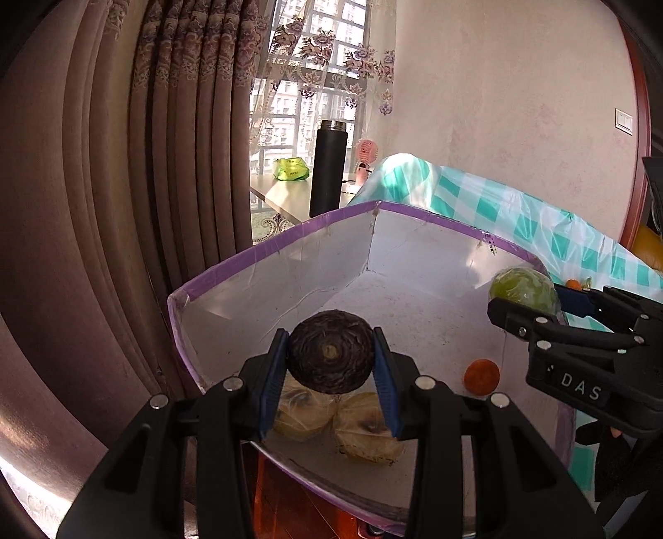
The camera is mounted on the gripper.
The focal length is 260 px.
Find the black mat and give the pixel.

not in the image

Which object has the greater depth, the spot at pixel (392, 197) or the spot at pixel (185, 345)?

spot at pixel (392, 197)

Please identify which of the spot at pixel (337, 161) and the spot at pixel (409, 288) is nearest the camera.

spot at pixel (409, 288)

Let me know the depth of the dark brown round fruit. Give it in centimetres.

10.7

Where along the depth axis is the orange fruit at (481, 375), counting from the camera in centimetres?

20.4

